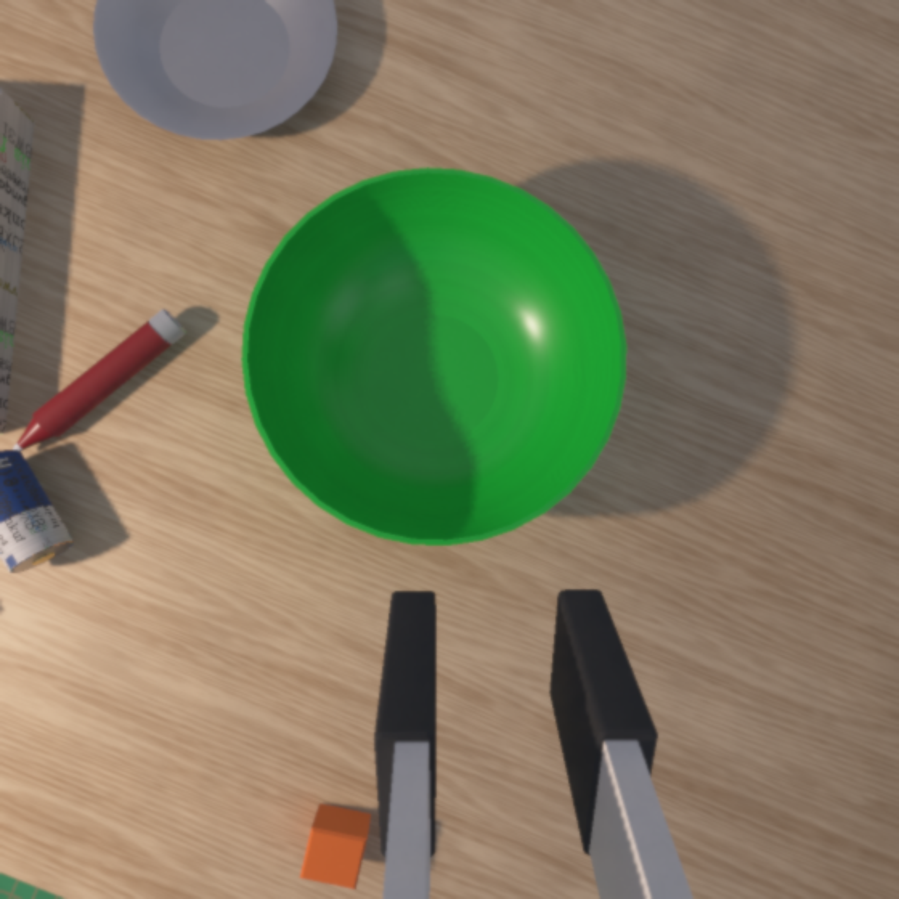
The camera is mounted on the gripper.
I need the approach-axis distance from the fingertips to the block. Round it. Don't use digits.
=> twelve centimetres
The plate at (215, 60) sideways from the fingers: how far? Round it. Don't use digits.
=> fifteen centimetres to the left
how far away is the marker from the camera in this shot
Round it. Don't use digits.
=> thirty-five centimetres
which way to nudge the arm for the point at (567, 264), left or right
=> right
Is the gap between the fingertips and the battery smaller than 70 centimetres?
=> yes
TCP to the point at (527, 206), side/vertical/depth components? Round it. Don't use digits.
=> four centimetres to the right; seven centimetres up; twenty-six centimetres forward
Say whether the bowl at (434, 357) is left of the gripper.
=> yes
